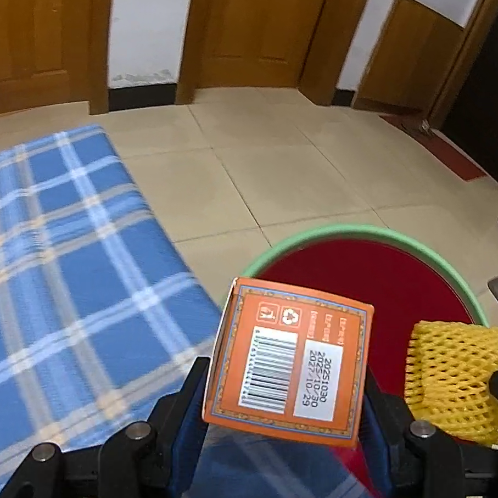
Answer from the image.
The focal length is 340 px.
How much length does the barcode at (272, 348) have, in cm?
2.3 cm
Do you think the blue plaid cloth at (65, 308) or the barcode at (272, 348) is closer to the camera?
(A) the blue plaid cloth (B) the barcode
B
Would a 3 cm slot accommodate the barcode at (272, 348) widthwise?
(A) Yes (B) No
A
